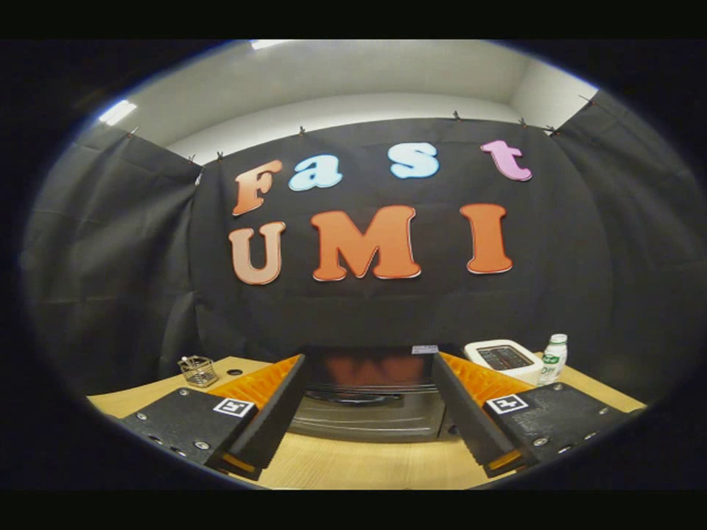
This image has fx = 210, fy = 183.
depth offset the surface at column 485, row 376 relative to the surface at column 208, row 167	-72cm.
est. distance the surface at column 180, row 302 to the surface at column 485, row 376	114cm.
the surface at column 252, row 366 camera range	72cm.
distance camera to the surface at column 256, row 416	6cm.
